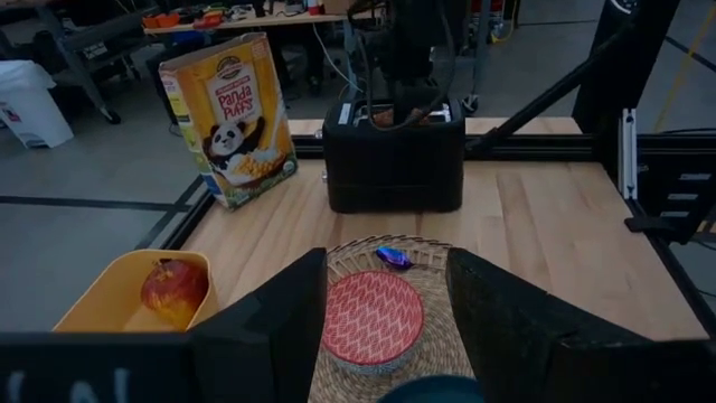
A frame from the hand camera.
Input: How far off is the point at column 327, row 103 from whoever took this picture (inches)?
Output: It's 119.2 in away.
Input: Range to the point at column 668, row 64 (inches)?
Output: The depth is 124.0 in.
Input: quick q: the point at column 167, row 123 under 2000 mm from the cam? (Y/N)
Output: N
